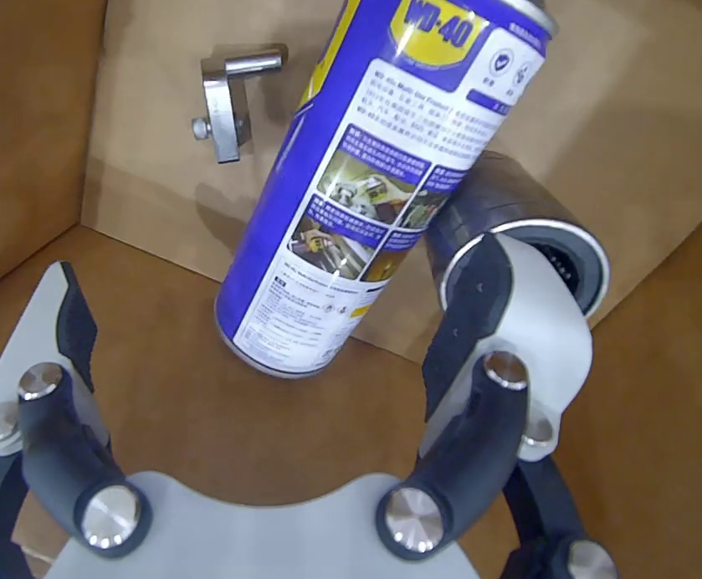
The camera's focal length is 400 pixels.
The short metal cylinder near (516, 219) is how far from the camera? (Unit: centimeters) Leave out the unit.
12.5
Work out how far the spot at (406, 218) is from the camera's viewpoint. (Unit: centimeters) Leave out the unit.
13.4
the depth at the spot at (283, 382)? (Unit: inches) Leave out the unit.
7.7
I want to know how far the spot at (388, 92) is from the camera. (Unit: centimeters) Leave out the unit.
10.9
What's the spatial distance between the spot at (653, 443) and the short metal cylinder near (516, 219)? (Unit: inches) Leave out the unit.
5.1
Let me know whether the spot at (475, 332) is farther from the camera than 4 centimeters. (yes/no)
yes
